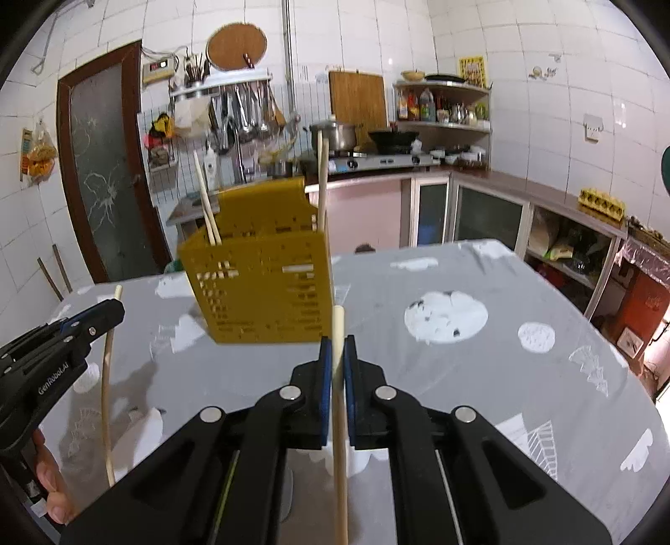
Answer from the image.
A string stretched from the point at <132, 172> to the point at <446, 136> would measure 229 cm.
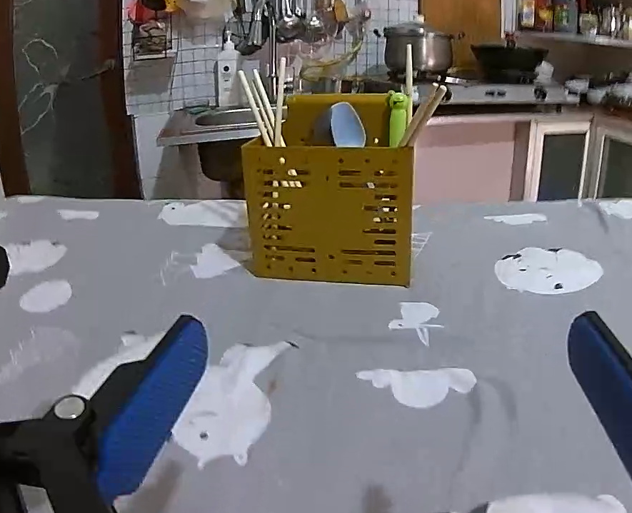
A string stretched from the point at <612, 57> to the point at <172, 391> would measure 236 cm.
